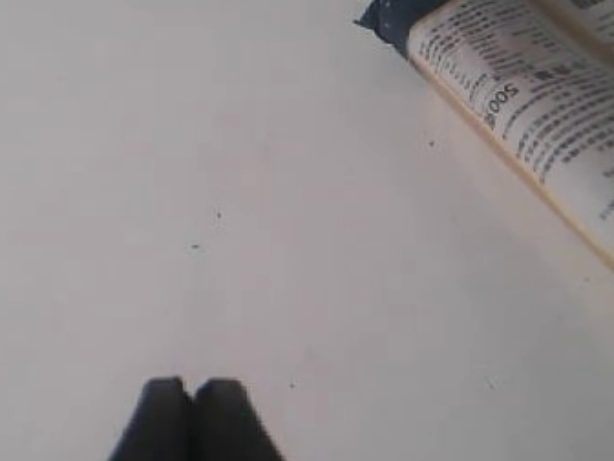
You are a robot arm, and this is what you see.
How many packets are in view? One packet
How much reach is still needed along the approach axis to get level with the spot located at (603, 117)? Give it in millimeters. Around 142 millimeters.
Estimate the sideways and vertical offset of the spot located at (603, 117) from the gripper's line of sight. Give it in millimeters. Right by 116 millimeters, then up by 7 millimeters.
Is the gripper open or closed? The gripper looks closed, or very nearly so.
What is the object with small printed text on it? It is a food packet, dark blue at one end with a pale printed panel marked 500g.
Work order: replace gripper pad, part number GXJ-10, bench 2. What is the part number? GXJ-10
